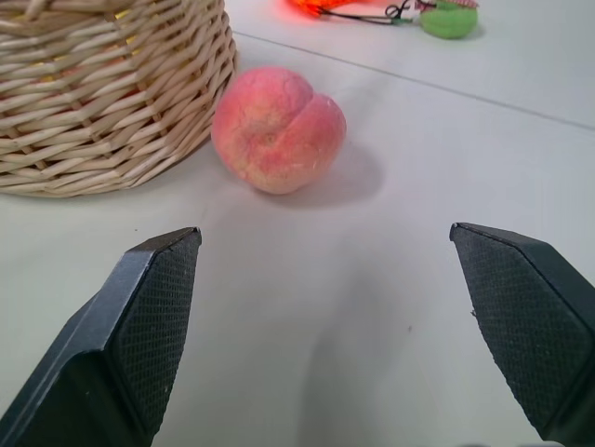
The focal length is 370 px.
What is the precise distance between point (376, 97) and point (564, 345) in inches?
9.38

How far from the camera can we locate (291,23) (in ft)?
1.197

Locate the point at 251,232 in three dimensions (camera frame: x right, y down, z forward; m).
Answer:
(-0.021, 0.005, 0.184)

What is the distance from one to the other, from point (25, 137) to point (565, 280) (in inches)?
7.96

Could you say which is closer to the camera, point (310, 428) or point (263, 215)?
point (310, 428)

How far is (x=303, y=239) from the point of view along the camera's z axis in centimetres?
18.1

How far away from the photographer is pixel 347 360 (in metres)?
0.139

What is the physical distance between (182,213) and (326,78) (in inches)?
6.55

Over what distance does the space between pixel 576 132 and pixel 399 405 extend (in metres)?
0.230

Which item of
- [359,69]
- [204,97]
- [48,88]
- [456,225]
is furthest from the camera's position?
[359,69]

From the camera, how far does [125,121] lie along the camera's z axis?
181 millimetres

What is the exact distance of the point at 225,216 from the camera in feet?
0.633

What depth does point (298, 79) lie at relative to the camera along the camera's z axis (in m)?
0.174

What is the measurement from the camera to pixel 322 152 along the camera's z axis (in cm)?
17.7

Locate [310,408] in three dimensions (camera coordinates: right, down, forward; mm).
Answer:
(6, 65, 127)

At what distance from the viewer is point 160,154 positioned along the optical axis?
20.3 cm

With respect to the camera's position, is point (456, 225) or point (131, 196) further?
point (131, 196)

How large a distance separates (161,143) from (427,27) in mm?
284

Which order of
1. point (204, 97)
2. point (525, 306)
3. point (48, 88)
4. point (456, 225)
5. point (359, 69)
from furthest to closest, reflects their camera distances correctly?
1. point (359, 69)
2. point (204, 97)
3. point (48, 88)
4. point (456, 225)
5. point (525, 306)

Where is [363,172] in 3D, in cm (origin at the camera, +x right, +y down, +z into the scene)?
(4.1, -2.9, 21.6)

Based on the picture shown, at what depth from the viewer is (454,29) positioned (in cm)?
33.8

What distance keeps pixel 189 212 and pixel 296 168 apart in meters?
0.063
